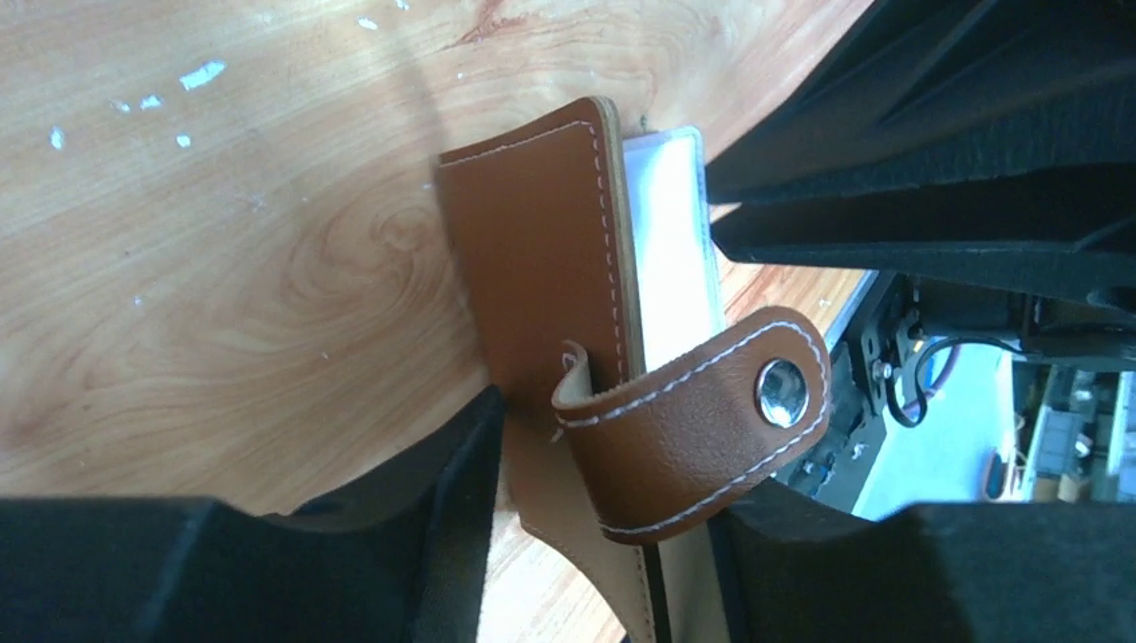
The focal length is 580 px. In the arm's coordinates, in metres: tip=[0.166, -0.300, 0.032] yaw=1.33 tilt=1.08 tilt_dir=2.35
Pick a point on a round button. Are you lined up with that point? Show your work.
Round button: at (783, 387)
Spot straight below the gripper: (514, 389)
Offset right in the picture ≈ -0.027 m (measured parallel to the ground, though from here the point appears right of the landing spot)
Offset up in the picture ≈ 0.012 m
Picture right, in the arm's axes = (cos(yaw), sin(yaw)) = (cos(1.33), sin(1.33)) = (0.238, 0.971)
Picture up, in the arm's axes = (-sin(yaw), cos(yaw)) = (-0.971, 0.238)
Move = offset right × picture right + offset up × picture up = -0.027 × (0.238, 0.971) + 0.012 × (-0.971, 0.238) = (-0.018, -0.023) m
Goal = tip + move = (0.166, -0.300) + (-0.018, -0.023) = (0.148, -0.323) m
Length of the move = √((-0.018)² + (-0.023)²) = 0.029 m
Lined up (within 0.02 m)? 0.029 ≥ 0.02, so no
